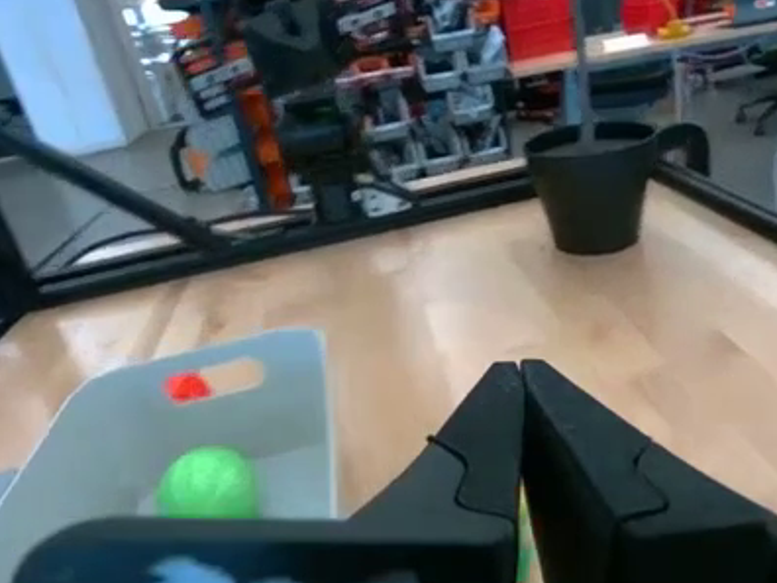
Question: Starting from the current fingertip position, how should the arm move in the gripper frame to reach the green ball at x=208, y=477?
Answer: 131 millimeters to the left / 145 millimeters down / 159 millimeters forward

